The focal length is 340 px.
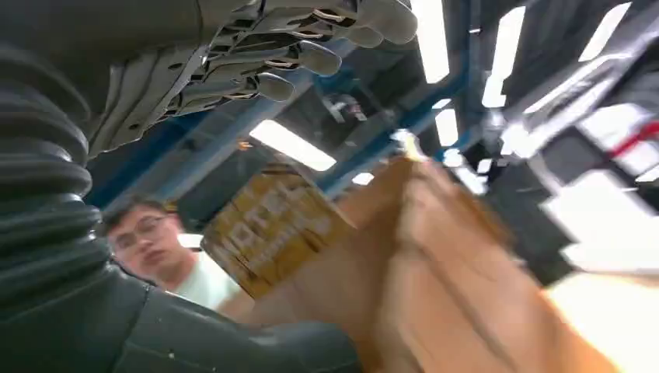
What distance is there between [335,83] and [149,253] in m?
1.80

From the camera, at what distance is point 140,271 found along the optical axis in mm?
882

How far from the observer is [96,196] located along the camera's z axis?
9.226ft

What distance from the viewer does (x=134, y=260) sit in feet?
2.86

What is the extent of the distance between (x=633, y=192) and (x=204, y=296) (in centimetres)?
125.4

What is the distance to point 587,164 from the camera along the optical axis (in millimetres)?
1084

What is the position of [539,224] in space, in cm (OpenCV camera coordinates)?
(70.6, 12.3, 112.9)

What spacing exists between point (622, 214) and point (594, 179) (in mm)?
35

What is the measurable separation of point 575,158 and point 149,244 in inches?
52.81

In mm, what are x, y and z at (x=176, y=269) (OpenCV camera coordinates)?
(-431, 225, 931)

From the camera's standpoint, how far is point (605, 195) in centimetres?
28.5

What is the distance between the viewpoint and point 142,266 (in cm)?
88.3

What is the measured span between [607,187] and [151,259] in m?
0.96

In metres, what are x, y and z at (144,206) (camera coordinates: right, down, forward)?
(-0.503, 0.048, 0.905)

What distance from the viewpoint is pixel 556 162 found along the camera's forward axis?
115.0 centimetres

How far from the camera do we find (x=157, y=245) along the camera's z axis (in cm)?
89.7

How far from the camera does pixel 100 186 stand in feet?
9.21
